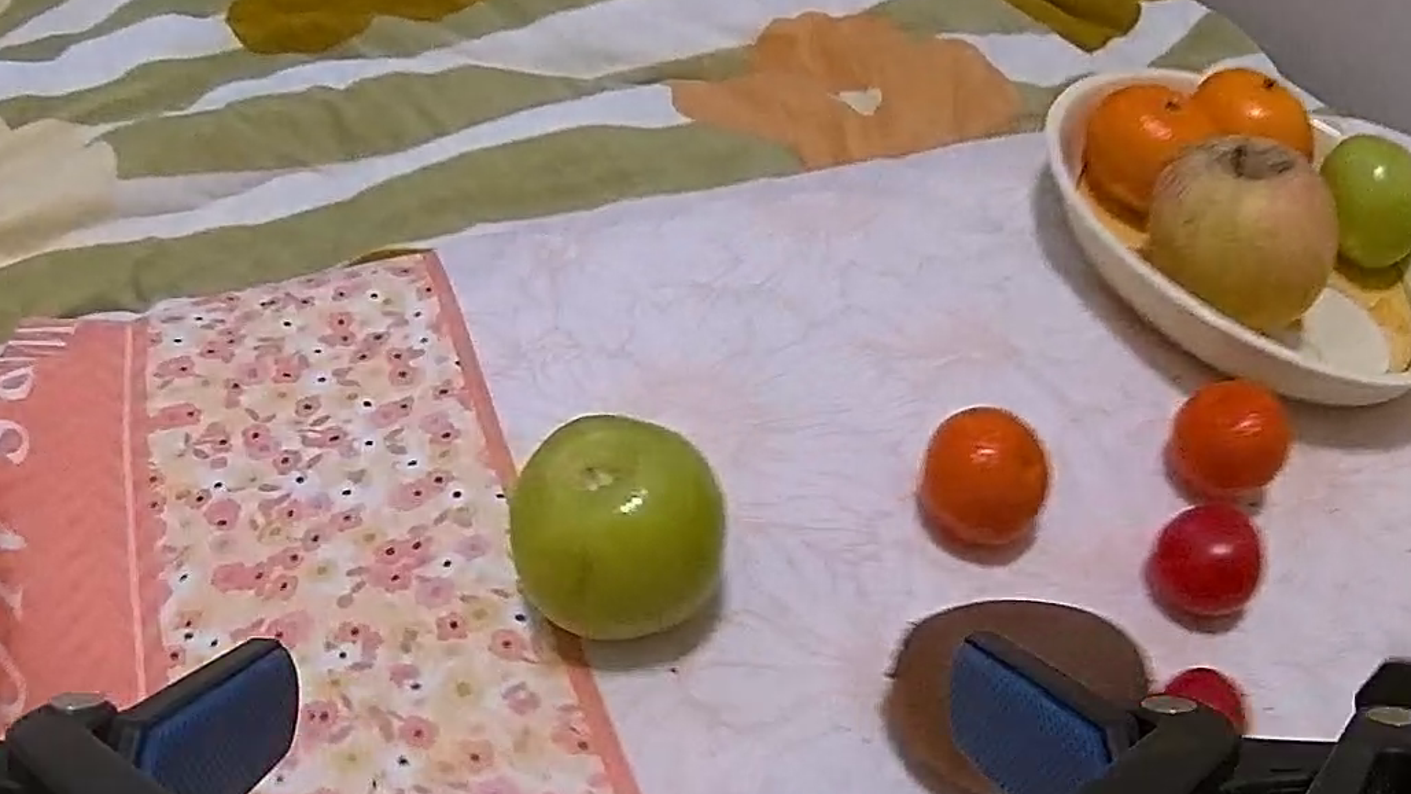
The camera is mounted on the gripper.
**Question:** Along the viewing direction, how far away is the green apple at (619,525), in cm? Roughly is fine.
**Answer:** Depth: 23 centimetres.

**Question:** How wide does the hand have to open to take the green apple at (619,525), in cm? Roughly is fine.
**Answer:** Approximately 5 centimetres.

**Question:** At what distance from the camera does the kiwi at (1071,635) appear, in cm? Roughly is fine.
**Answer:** 22 centimetres or so.

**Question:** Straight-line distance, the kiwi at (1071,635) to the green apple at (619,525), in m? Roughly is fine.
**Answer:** Roughly 0.11 metres in a straight line.

